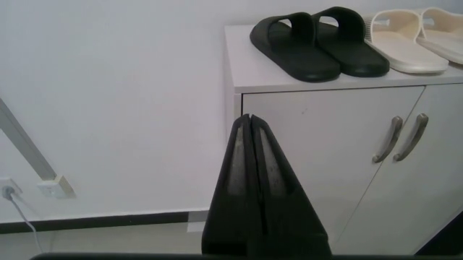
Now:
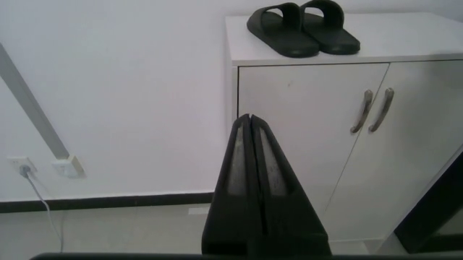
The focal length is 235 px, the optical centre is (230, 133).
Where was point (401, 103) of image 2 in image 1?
[434, 130]
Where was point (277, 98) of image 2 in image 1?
[288, 128]
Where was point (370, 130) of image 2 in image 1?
[396, 159]
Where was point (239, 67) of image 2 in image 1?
[243, 94]
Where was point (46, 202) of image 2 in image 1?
[31, 223]
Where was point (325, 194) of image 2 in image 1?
[339, 225]
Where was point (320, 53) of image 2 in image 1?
[341, 75]
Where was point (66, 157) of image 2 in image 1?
[53, 177]
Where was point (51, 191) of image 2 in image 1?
[38, 212]
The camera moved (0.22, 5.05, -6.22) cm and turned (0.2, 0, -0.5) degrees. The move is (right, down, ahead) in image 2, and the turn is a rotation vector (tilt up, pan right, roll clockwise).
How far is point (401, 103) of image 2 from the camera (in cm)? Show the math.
Same point in image 1: (434, 130)
Lens distortion: small
With the camera's turn undone = (434, 130) rotated by (-0.2, 0, 0.5) degrees = (434, 133)
Disparity in x = 434 - 401 = 33 px
Pixels from centre = 434 - 230 = 204 px
Depth = (focal length · move right - pixels from centre · move ahead) / disparity = (235 · 0.22 - 204 · (-6.22)) / 33 = (51.7 - (-1268.88)) / 33 = 1320.58 / 33 = 40.0 cm
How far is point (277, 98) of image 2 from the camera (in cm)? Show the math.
Same point in image 1: (288, 128)
Lens distortion: small
With the camera's turn undone = (288, 128) rotated by (-0.2, 0, 0.5) degrees = (288, 129)
Disparity in y = 129 - 98 = 31 px
Pixels from centre = 129 - 133 = -4 px
Depth = (focal length · move down - pixels from centre · move ahead) / disparity = (235 · 5.05 - (-4) · (-6.22)) / 31 = (1186.75 - 24.88) / 31 = 1161.87 / 31 = 37.5 cm
